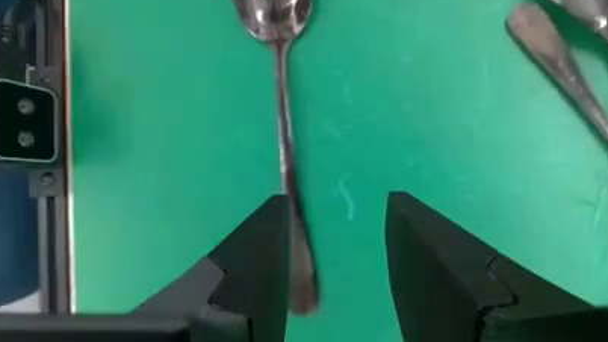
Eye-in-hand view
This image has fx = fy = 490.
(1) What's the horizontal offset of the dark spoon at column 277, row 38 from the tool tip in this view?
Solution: 1.4 centimetres to the left
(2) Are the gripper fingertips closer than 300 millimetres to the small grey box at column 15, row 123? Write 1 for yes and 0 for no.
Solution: 1
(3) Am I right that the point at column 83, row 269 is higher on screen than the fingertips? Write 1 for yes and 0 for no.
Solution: 0
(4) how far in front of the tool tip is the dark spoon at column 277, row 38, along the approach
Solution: 16.2 centimetres
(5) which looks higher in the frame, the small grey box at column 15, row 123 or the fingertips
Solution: the small grey box at column 15, row 123
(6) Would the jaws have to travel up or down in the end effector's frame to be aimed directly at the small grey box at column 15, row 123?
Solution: down
